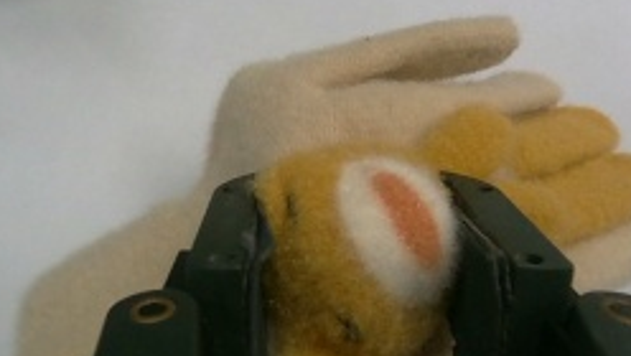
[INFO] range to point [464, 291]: 9 cm
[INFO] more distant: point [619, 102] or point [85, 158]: point [619, 102]
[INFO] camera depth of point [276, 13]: 25 cm
